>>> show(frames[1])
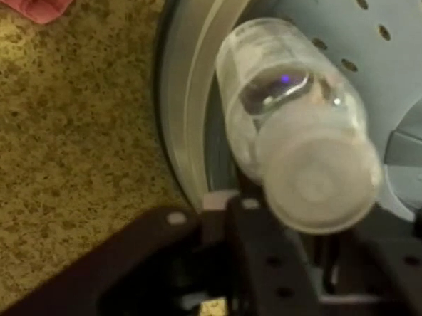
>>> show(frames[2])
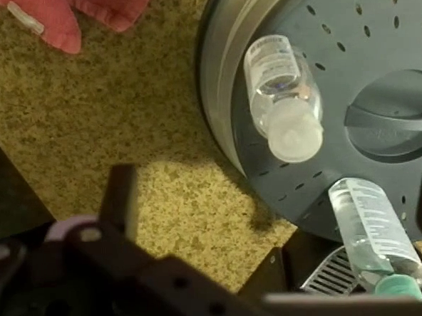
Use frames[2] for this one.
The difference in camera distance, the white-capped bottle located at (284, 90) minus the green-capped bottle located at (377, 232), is -5.6 cm.
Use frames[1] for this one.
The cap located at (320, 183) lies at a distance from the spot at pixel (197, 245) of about 3.1 cm.
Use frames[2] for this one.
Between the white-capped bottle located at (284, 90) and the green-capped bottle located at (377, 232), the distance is 11.0 cm.
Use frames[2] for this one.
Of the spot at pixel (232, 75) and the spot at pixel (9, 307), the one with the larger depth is the spot at pixel (232, 75).
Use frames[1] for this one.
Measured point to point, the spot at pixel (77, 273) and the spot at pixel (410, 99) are 15.0 cm apart.
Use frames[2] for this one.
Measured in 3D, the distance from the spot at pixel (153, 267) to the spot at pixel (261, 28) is 23.9 cm.
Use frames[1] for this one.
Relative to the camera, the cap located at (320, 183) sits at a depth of 11.3 cm.
